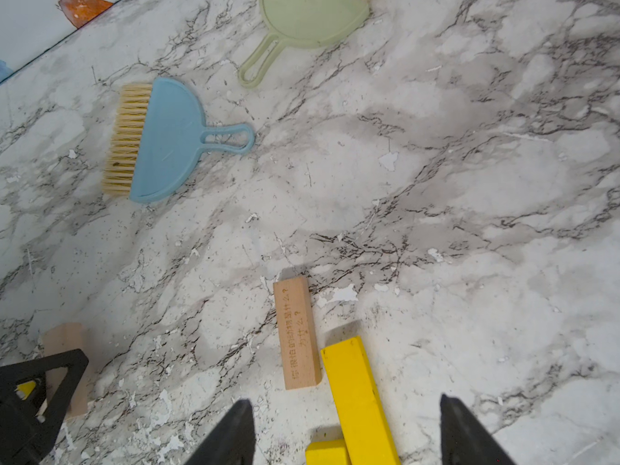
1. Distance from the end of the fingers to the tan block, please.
Around 14.3 centimetres.
